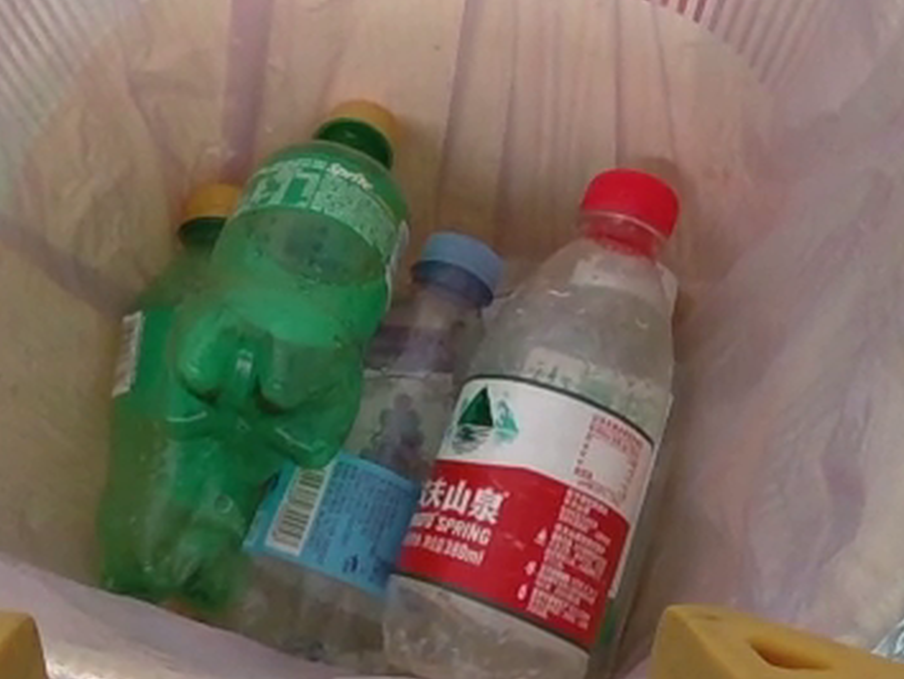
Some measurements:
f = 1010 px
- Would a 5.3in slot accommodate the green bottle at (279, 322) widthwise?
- yes
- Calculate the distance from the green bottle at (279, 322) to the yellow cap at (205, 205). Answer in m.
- 0.116m
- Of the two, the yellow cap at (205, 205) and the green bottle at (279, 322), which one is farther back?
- the yellow cap
